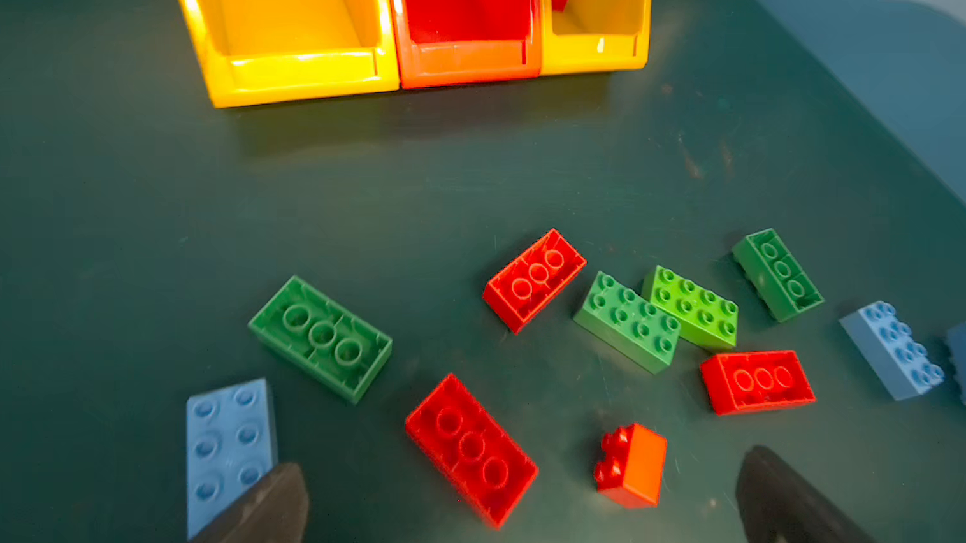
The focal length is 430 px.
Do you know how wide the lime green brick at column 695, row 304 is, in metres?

0.034 m

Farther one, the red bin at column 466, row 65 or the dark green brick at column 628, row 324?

It would be the red bin.

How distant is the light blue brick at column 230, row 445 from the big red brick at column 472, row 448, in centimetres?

10.9 cm

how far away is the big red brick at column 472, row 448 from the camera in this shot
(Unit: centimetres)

Maybe 21.5 cm.

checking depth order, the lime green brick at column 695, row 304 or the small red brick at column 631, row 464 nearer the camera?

I'd say the small red brick.

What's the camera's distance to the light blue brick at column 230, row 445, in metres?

Looks like 0.187 m.

